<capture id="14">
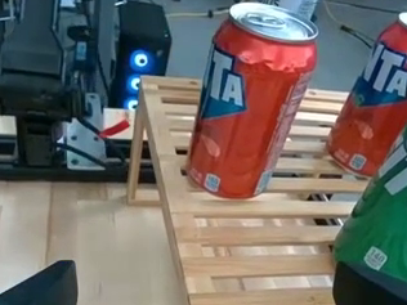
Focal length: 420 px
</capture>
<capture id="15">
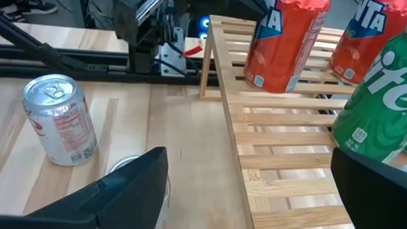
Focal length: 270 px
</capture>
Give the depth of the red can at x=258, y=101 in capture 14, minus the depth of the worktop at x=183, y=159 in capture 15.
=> -16.6 cm
